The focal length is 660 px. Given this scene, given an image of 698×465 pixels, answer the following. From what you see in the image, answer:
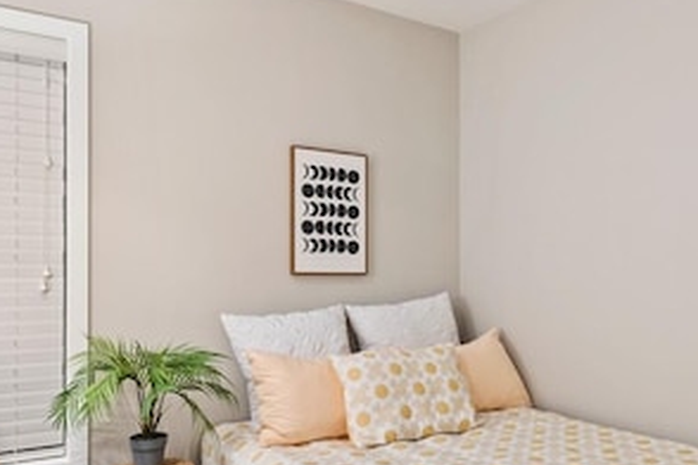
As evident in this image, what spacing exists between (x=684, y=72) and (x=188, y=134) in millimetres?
2098

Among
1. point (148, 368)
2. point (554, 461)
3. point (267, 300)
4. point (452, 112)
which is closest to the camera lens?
point (554, 461)

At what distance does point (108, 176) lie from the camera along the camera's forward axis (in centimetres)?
289

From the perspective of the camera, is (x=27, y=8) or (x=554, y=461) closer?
(x=554, y=461)

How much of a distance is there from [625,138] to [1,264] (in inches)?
101

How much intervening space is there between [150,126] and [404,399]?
1.57m

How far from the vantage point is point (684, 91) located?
252cm

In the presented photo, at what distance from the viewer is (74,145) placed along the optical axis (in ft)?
9.28

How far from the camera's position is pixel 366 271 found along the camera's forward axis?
3.45 metres

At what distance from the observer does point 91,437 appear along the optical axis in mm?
2802

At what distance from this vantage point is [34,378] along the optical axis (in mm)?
2757

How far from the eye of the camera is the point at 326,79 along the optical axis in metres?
3.40

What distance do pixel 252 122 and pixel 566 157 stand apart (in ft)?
4.85

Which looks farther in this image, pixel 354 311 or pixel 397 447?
pixel 354 311

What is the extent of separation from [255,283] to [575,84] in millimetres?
1769

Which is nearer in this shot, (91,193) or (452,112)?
(91,193)

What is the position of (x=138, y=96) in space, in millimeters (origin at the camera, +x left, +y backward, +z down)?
(852, -2971, -557)

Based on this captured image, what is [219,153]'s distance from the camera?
3.12m

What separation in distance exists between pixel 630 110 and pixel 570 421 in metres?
1.38

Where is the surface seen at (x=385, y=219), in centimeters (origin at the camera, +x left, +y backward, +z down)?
(-21, -353, -6)

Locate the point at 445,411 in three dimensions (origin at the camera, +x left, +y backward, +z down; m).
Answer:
(-0.40, -2.62, 0.74)

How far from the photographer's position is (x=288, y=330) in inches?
118

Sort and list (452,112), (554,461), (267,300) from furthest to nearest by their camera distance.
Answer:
(452,112) → (267,300) → (554,461)
